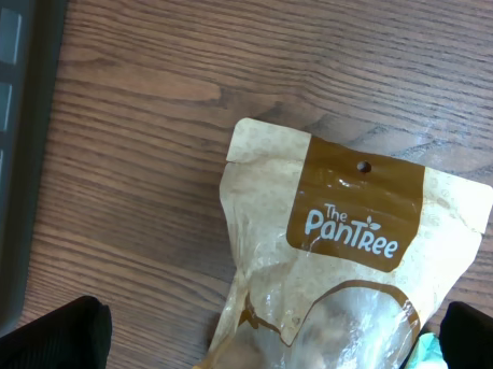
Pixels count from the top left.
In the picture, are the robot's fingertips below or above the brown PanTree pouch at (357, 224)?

below

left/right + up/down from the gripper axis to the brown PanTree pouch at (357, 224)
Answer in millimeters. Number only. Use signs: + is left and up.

[-45, -22]

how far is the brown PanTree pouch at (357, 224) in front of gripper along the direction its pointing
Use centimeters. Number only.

8.6

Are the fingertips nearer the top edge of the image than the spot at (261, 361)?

yes

